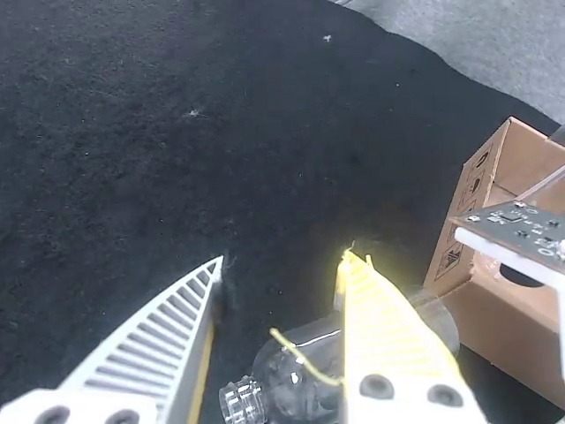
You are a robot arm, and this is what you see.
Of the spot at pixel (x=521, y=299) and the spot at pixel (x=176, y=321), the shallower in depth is the spot at pixel (x=176, y=321).
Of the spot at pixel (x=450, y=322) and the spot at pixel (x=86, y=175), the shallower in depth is the spot at pixel (x=450, y=322).
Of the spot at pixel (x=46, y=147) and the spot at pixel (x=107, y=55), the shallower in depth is the spot at pixel (x=46, y=147).
